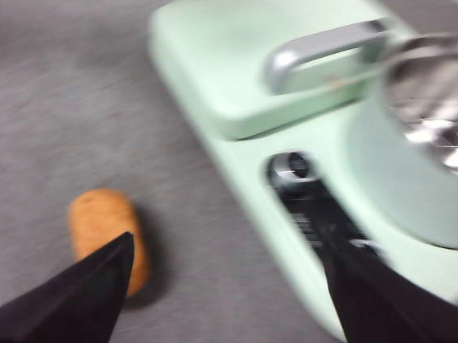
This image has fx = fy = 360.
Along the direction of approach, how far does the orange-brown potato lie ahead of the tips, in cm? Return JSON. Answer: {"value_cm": 14.1}
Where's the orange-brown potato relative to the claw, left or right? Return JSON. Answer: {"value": "left"}
